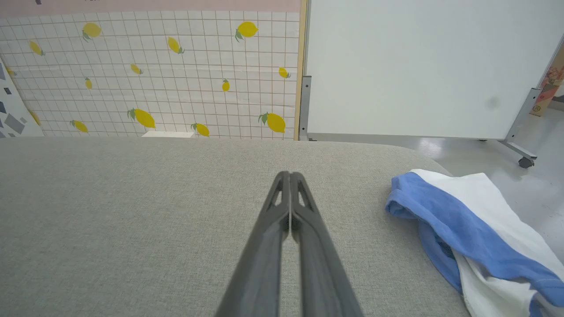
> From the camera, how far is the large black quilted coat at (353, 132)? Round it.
I don't see a large black quilted coat.
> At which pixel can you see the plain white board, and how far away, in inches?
(418, 66), 38 inches
